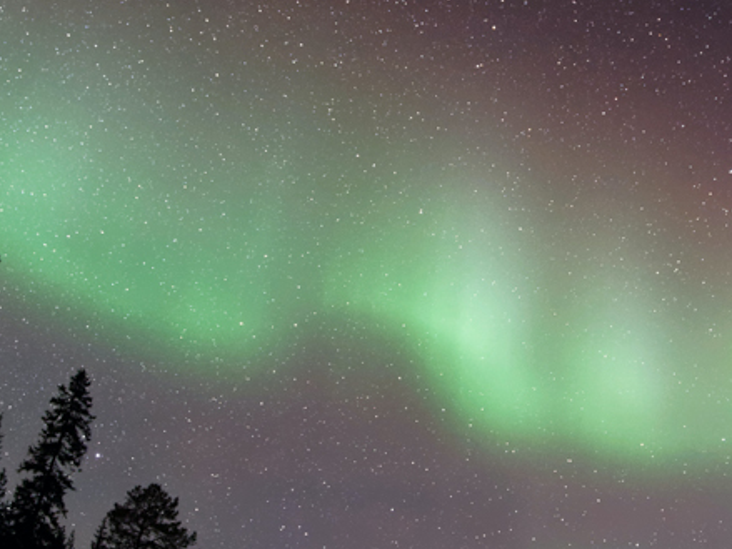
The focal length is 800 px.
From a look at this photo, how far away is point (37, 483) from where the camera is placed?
46686mm

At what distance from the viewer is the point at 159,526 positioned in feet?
180

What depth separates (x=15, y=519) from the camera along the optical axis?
4681 centimetres

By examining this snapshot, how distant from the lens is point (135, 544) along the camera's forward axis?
177ft

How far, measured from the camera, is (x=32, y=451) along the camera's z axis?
47.3 metres
